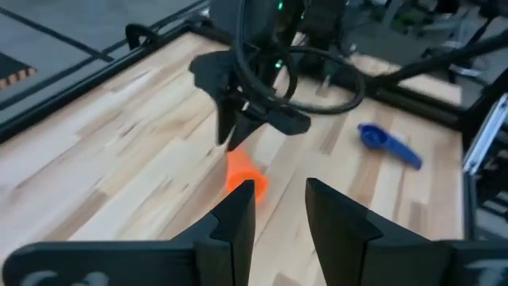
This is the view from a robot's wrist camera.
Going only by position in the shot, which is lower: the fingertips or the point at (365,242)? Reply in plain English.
The point at (365,242) is lower in the shot.
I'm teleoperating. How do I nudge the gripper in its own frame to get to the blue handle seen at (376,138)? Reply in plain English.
The hand-frame displacement from the fingertips to the blue handle seen at (376,138) is 21.8 centimeters right, 9.9 centimeters down and 37.0 centimeters forward.
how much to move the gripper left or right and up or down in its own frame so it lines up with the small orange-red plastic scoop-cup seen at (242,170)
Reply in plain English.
The in-plane displacement from the gripper axis to the small orange-red plastic scoop-cup seen at (242,170) amounts to 3.3 centimeters left and 11.7 centimeters down.
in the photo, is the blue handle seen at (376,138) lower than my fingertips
No.
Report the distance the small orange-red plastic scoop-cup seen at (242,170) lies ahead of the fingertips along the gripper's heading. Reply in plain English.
Approximately 26.7 centimeters.
